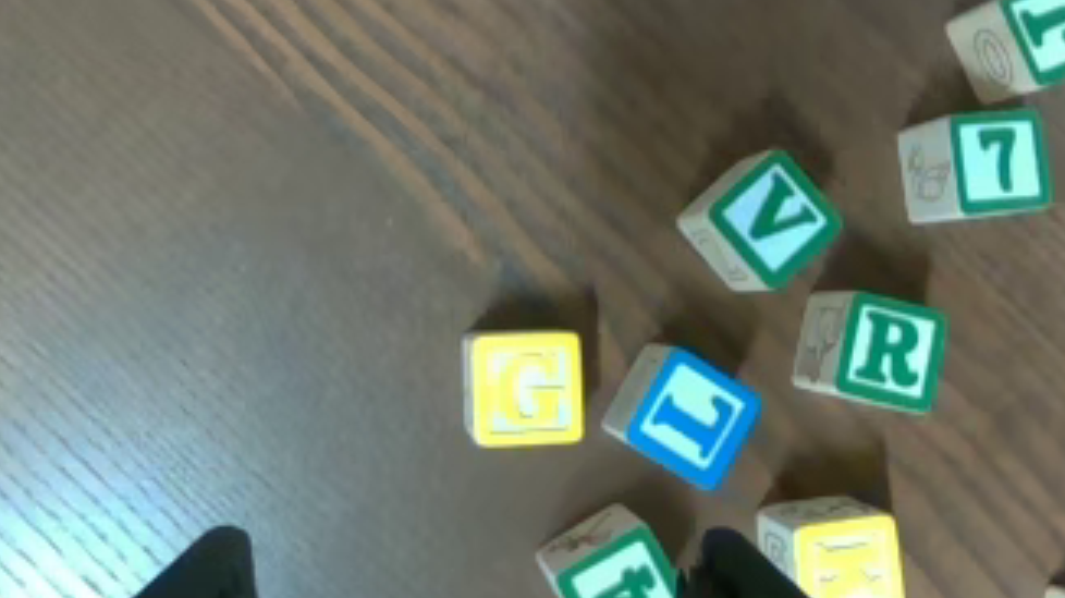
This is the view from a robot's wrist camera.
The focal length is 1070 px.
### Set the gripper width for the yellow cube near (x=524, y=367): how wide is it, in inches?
1.3

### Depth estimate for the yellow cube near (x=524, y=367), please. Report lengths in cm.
29.2

